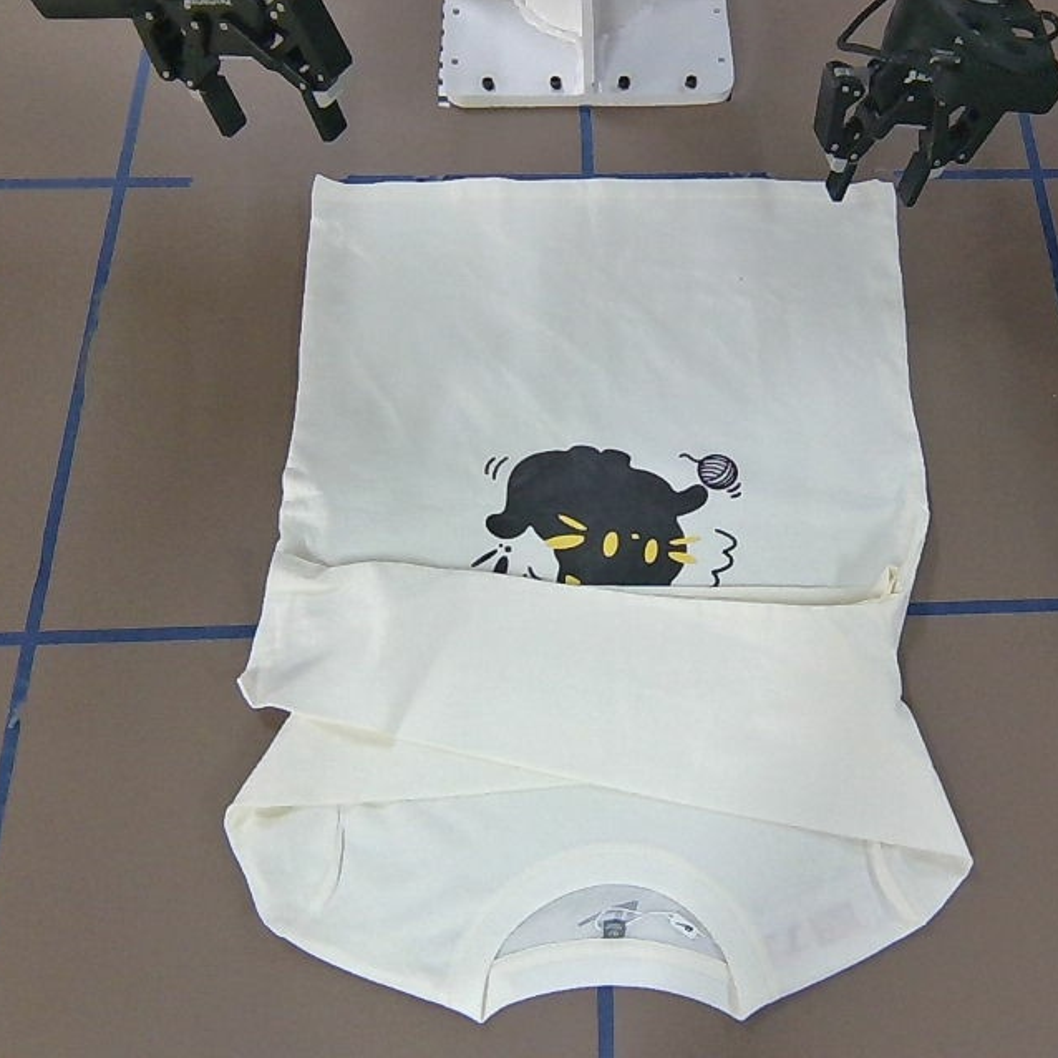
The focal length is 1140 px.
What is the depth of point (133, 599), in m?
0.82
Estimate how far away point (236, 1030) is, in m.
0.71
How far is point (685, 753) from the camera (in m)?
0.79
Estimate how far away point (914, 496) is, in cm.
88.1
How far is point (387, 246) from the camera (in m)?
0.96
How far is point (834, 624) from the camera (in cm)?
81.2
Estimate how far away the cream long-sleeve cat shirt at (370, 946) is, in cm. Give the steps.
Opposite edges: (247, 871), (493, 1022)
Real span: about 18.7 cm
Span in the image = sqrt((493 - 247)^2 + (1022 - 871)^2) = 289 px
Depth = focal length * real span / span in the image = 1140 * 18.7 / 289 = 73.8 cm
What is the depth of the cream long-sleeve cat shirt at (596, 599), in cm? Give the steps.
Opposite edges: (276, 599), (916, 599)
Real span: about 45.8 cm
Span in the image = 916 - 276 = 640 px
Depth = focal length * real span / span in the image = 1140 * 45.8 / 640 = 81.6 cm
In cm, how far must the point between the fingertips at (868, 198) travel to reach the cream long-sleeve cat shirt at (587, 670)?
41.4
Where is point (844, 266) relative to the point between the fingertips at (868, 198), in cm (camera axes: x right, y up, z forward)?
-0.4, -3.6, 9.3
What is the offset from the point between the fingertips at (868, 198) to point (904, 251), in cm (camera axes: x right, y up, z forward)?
4.8, -2.2, 9.9
